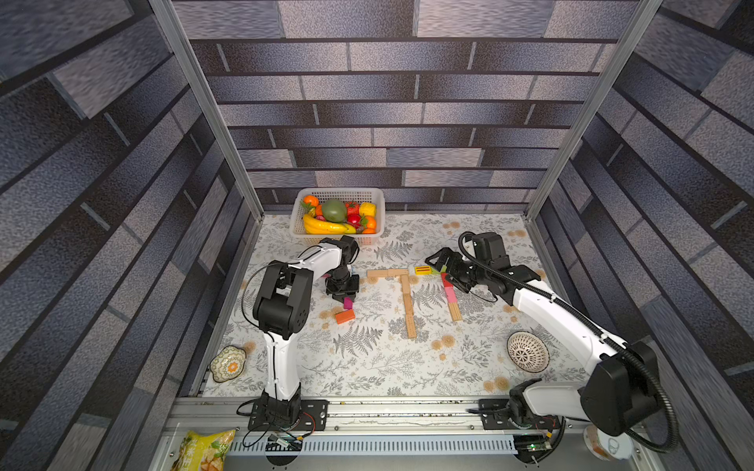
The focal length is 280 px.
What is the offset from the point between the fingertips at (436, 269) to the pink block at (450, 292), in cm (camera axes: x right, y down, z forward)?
7.8, 9.6, 15.1
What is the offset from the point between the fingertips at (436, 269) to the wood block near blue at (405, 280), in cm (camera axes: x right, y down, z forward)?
-7.4, 5.9, 18.4
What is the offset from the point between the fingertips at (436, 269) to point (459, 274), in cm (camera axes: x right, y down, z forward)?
4.0, 0.3, -10.3
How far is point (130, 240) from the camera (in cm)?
62.7
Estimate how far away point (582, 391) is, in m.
0.457
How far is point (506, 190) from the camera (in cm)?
119.4
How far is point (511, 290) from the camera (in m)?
0.573
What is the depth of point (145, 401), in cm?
67.6
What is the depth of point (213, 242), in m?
0.948
